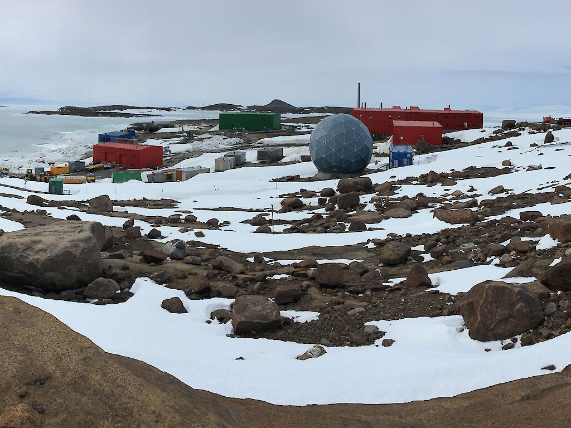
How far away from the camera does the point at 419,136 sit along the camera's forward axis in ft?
144

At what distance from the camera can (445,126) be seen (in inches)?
2380

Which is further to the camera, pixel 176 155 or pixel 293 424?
pixel 176 155

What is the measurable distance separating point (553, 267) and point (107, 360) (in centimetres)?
661

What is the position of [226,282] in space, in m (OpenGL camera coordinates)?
(-1.13, -1.30, -12.02)

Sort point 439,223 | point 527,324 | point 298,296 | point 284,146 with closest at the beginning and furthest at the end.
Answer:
point 527,324 → point 298,296 → point 439,223 → point 284,146

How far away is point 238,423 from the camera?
17.0 feet

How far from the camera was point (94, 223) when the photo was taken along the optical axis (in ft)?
44.3

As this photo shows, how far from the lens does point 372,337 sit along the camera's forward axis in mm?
8913

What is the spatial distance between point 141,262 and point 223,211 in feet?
27.3

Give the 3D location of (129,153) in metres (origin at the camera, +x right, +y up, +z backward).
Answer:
(-11.63, 4.49, -46.76)

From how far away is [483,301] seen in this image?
27.2 feet

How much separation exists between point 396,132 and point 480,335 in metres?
37.8

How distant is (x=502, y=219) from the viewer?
15935 mm

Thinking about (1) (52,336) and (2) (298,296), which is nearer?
(1) (52,336)

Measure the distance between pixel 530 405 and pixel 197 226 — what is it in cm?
1351

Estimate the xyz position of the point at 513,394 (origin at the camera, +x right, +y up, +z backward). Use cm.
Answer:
(212, -168, -601)

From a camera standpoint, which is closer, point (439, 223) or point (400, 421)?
point (400, 421)

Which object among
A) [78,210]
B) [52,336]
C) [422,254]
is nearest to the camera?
[52,336]

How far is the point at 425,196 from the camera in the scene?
22.2 meters

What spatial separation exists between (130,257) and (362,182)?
13.3 metres

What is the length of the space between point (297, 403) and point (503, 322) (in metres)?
3.21

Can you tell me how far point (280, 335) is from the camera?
30.8 ft
